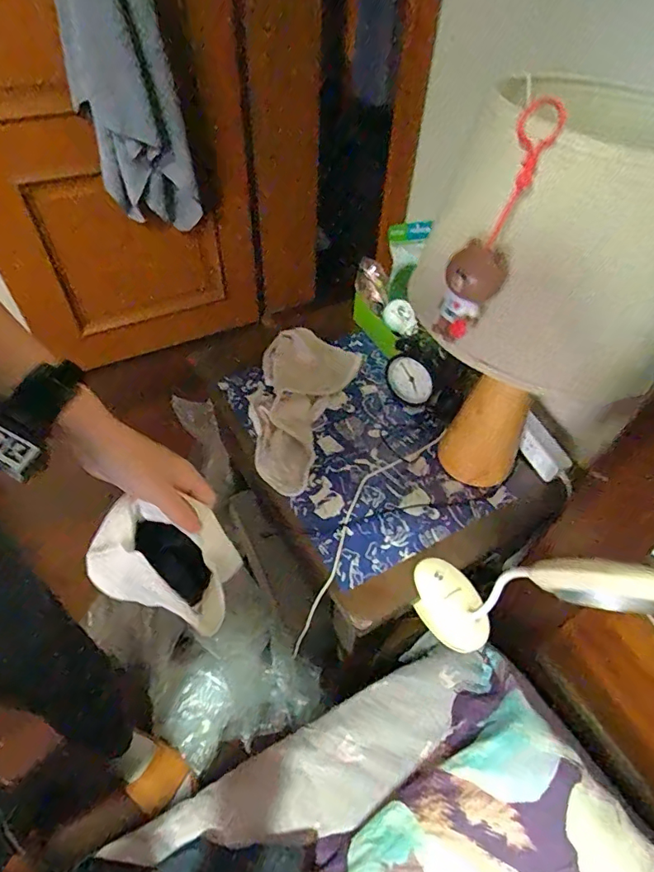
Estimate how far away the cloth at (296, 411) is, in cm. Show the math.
Opposite edges: (326, 342), (264, 481)
True span ≈ 26.2 cm
Span in the image = √((326 - 264)² + (481 - 342)²) = 152 px
Focal length ≈ 480 px
Depth = focal length · true span / span in the image = 480 · 26.2 / 152 = 82.7 cm
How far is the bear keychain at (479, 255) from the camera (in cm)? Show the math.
Opposite edges: (559, 99), (443, 340)
True span ≈ 22.9 cm
Span in the image = √((559 - 443)² + (340 - 99)²) = 267 px
Depth = focal length · true span / span in the image = 480 · 22.9 / 267 = 41.2 cm
